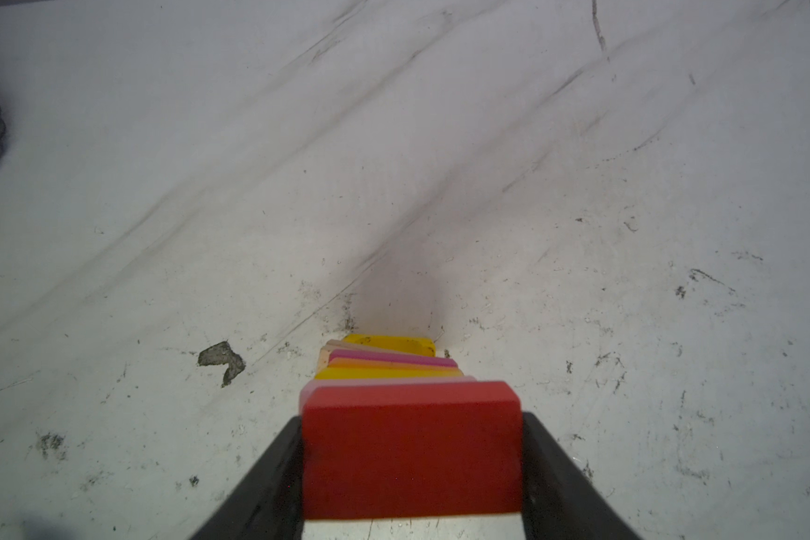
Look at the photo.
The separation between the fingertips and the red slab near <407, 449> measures 1.2 centimeters.
